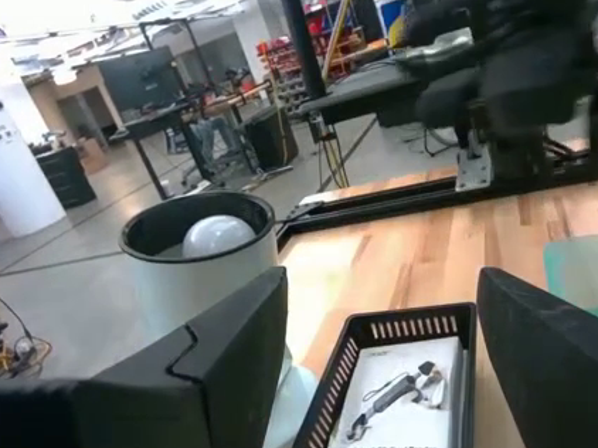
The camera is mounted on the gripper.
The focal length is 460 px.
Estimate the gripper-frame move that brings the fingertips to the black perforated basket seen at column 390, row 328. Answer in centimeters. 3.4 cm right, then 19.9 cm down, then 27.2 cm forward.
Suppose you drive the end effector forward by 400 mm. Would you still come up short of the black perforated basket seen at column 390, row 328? No.
